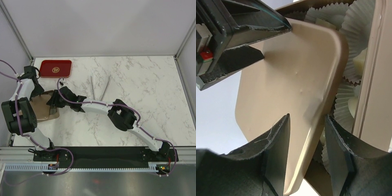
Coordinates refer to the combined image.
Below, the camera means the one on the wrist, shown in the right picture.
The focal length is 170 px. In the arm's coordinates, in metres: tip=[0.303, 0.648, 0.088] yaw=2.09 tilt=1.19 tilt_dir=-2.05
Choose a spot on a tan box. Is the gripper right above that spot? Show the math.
Tan box: at (391, 69)
Going straight down, the gripper lands at: (310, 119)
Error right in the picture ≈ 0.056 m
Error up in the picture ≈ 0.040 m
Picture right, in the arm's axes = (cos(yaw), sin(yaw)) = (cos(2.09), sin(2.09)) = (-0.496, 0.868)
Picture up, in the arm's axes = (-sin(yaw), cos(yaw)) = (-0.868, -0.496)
Move = error right * picture right + error up * picture up = 0.056 * (-0.496, 0.868) + 0.040 * (-0.868, -0.496) = (-0.062, 0.029) m
Goal = tip + move = (0.303, 0.648) + (-0.062, 0.029) = (0.241, 0.677) m
Length of the move = sqrt((-0.062)^2 + 0.029^2) = 0.068 m
Lined up (within 0.02 m)? 0.068 >= 0.02, so no
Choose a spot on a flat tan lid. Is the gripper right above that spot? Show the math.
Flat tan lid: at (293, 78)
Going straight down, the gripper lands at: (310, 119)
Error right in the picture ≈ -0.026 m
Error up in the picture ≈ 0.039 m
Picture right, in the arm's axes = (cos(yaw), sin(yaw)) = (cos(2.09), sin(2.09)) = (-0.496, 0.868)
Picture up, in the arm's axes = (-sin(yaw), cos(yaw)) = (-0.868, -0.496)
Move = error right * picture right + error up * picture up = -0.026 * (-0.496, 0.868) + 0.039 * (-0.868, -0.496) = (-0.021, -0.042) m
Goal = tip + move = (0.303, 0.648) + (-0.021, -0.042) = (0.282, 0.606) m
Length of the move = sqrt((-0.021)^2 + (-0.042)^2) = 0.047 m
Lined up (within 0.02 m)? 0.047 >= 0.02, so no
